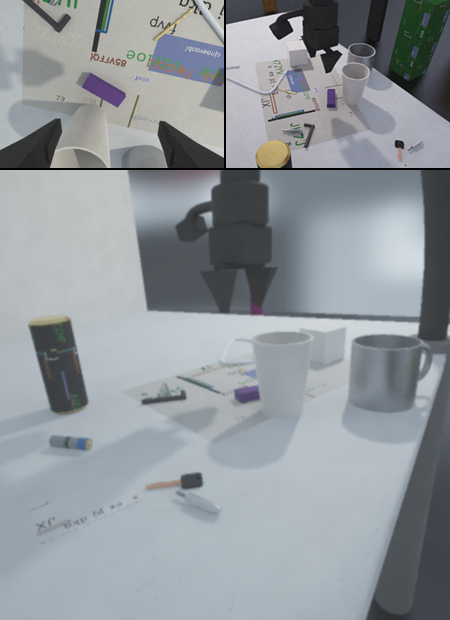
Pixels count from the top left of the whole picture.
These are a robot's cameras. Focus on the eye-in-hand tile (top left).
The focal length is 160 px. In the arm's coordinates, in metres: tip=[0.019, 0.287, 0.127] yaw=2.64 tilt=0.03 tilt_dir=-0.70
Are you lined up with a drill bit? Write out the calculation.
Drill bit: at (172, 25)
Going straight down, the gripper lands at: (113, 70)
Error right in the image ~ 0.076 m
Error up in the image ~ 0.066 m
Image right, in the arm's axes = (cos(yaw), sin(yaw)) = (cos(2.64), sin(2.64)) = (-0.877, 0.481)
Image up, in the arm's axes = (-sin(yaw), cos(yaw)) = (-0.481, -0.877)
Move = error right * image right + error up * image up = 0.076 * (-0.877, 0.481) + 0.066 * (-0.481, -0.877) = (-0.098, -0.021) m
New position = tip + move = (0.019, 0.287) + (-0.098, -0.021) = (-0.079, 0.266) m
Length of the move = sqrt((-0.098)**2 + (-0.021)**2) = 0.100 m
Lined up (within 0.02 m)? 0.100 >= 0.02, so no
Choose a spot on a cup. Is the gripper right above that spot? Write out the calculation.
Cup: at (84, 138)
Going straight down, the gripper lands at: (113, 70)
Error right in the image ~ -0.029 m
Error up in the image ~ -0.050 m
Image right, in the arm's axes = (cos(yaw), sin(yaw)) = (cos(2.64), sin(2.64)) = (-0.877, 0.481)
Image up, in the arm's axes = (-sin(yaw), cos(yaw)) = (-0.481, -0.877)
Move = error right * image right + error up * image up = -0.029 * (-0.877, 0.481) + (-0.050) * (-0.481, -0.877) = (0.049, 0.030) m
New position = tip + move = (0.019, 0.287) + (0.049, 0.030) = (0.068, 0.317) m
Length of the move = sqrt(0.049**2 + 0.030**2) = 0.057 m
Lined up (within 0.02 m)? 0.057 >= 0.02, so no
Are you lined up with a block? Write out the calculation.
Block: at (104, 90)
Going straight down, the gripper lands at: (113, 70)
Error right in the image ~ -0.012 m
Error up in the image ~ -0.025 m
Image right, in the arm's axes = (cos(yaw), sin(yaw)) = (cos(2.64), sin(2.64)) = (-0.877, 0.481)
Image up, in the arm's axes = (-sin(yaw), cos(yaw)) = (-0.481, -0.877)
Move = error right * image right + error up * image up = -0.012 * (-0.877, 0.481) + (-0.025) * (-0.481, -0.877) = (0.023, 0.016) m
New position = tip + move = (0.019, 0.287) + (0.023, 0.016) = (0.042, 0.303) m
Length of the move = sqrt(0.023**2 + 0.016**2) = 0.028 m
Lined up (within 0.02 m)? 0.028 >= 0.02, so no
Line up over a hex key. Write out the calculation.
Hex key: at (44, 14)
Going straight down, the gripper lands at: (113, 70)
Error right in the image ~ -0.091 m
Error up in the image ~ 0.078 m
Image right, in the arm's axes = (cos(yaw), sin(yaw)) = (cos(2.64), sin(2.64)) = (-0.877, 0.481)
Image up, in the arm's axes = (-sin(yaw), cos(yaw)) = (-0.481, -0.877)
Move = error right * image right + error up * image up = -0.091 * (-0.877, 0.481) + 0.078 * (-0.481, -0.877) = (0.042, -0.112) m
New position = tip + move = (0.019, 0.287) + (0.042, -0.112) = (0.061, 0.175) m
Length of the move = sqrt(0.042**2 + (-0.112)**2) = 0.120 m
Already lined up (within 0.02 m)? 0.120 >= 0.02, so no
